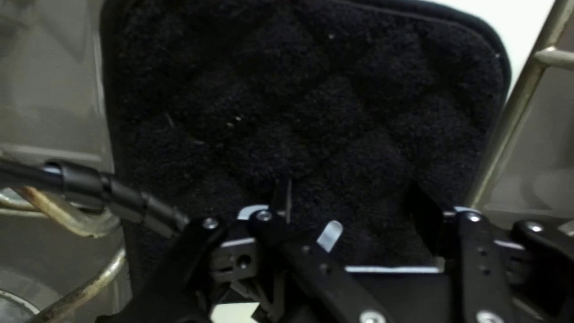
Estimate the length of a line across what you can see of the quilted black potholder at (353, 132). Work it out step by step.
Real size ≈ 17.2 cm
Opposite edges: (110, 132), (491, 132)
Size in pixels = 491 − 110 = 381 px
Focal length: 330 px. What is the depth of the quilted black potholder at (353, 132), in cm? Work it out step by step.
Depth = focal length × real size / size in pixels = 330 × 17.2 / 381 = 14.9 cm
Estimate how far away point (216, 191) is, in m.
0.157
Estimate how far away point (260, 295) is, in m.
0.115
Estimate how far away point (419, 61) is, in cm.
13.6
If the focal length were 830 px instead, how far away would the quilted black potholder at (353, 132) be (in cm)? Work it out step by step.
Depth = focal length × real size / size in pixels = 830 × 17.2 / 381 = 37.5 cm
